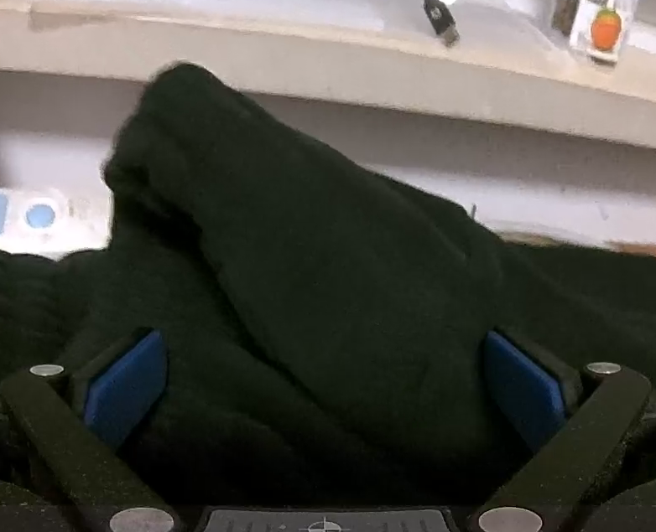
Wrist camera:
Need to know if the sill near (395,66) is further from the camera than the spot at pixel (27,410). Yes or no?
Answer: yes
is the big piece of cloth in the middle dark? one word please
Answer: yes
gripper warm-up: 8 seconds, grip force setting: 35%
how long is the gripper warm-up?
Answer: 8 seconds
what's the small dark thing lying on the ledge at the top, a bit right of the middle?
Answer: it looks like the end of a usb cable.
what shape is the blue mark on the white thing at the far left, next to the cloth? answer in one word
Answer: circle
